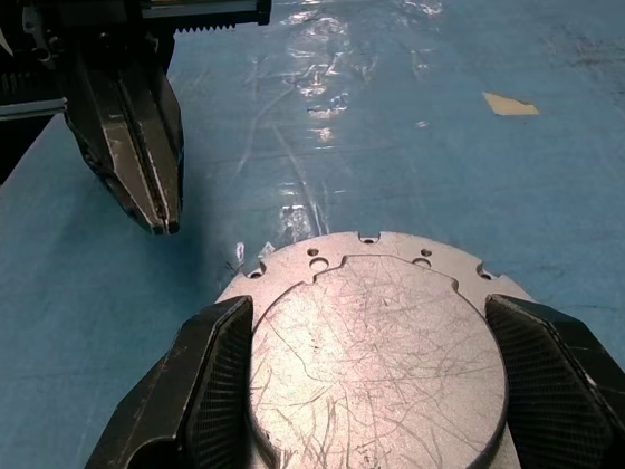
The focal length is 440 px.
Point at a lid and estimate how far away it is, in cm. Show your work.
Location: (374, 373)
Edges: (256, 428), (492, 339)
Size in pixels = √((492 - 256)² + (428 - 339)²) = 252 px
Physical size ≈ 5.1 cm
Distance from the camera = focal length × physical size / size in pixels = 440 × 5.1 / 252 = 8.9 cm
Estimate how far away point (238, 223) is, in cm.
19.9
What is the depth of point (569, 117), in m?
0.239
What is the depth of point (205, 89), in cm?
29.1
